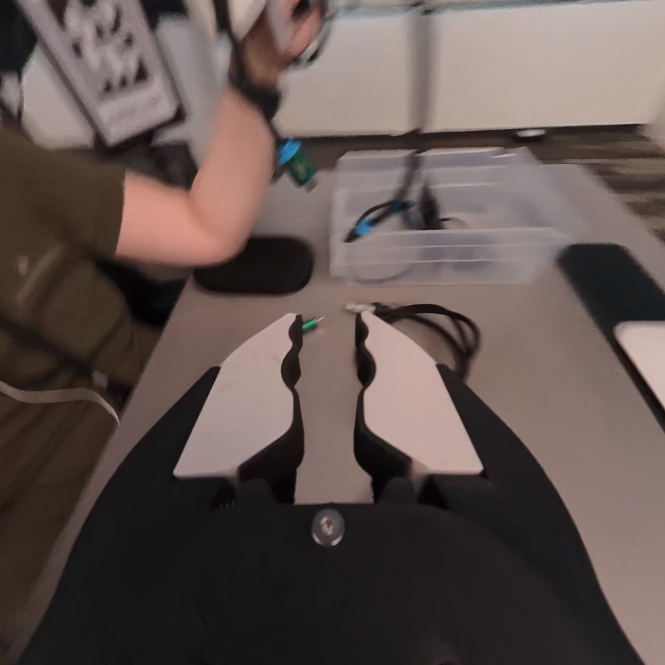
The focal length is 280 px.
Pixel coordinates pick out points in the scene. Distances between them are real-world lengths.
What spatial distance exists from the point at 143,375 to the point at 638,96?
3762 millimetres

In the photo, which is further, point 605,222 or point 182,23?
point 182,23

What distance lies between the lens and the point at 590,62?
2.060 meters

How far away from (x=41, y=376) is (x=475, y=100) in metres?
3.106

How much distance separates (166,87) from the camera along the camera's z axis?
0.678 metres

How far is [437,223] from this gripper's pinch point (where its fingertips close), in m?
0.340

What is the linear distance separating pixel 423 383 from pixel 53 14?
2.919ft

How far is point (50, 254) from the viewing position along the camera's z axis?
311 millimetres

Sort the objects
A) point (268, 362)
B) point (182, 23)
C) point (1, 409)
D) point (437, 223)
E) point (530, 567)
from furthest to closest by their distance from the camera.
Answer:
1. point (182, 23)
2. point (437, 223)
3. point (1, 409)
4. point (268, 362)
5. point (530, 567)

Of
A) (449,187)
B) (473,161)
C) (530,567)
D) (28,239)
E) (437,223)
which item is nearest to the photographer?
(530,567)

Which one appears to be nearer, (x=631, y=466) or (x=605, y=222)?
(x=631, y=466)

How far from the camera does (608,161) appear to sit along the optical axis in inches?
82.74

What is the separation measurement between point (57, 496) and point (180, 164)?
5.002 ft

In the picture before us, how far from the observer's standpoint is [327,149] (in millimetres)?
2391

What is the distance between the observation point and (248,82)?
0.873 ft

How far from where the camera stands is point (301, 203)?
560mm

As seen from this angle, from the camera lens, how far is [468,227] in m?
0.490

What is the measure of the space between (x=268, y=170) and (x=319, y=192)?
0.225 metres

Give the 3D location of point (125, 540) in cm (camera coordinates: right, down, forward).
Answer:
(-3.8, 3.9, 5.2)

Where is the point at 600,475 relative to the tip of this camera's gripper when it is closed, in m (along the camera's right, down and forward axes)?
(0.254, 0.142, 0.119)

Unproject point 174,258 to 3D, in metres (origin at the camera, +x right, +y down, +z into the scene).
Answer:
(-0.227, -0.107, 0.402)

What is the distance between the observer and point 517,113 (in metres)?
2.312

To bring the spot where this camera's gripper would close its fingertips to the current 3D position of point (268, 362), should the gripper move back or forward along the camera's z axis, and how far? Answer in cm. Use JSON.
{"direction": "back", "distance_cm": 4.9}

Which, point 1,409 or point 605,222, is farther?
point 605,222

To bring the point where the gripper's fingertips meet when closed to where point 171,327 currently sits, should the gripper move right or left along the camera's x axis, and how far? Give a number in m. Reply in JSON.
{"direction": "left", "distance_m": 0.223}

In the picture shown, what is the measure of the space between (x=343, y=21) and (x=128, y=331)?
2.669 m

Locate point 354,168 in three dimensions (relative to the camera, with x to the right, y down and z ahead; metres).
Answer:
(0.036, -0.274, 0.466)
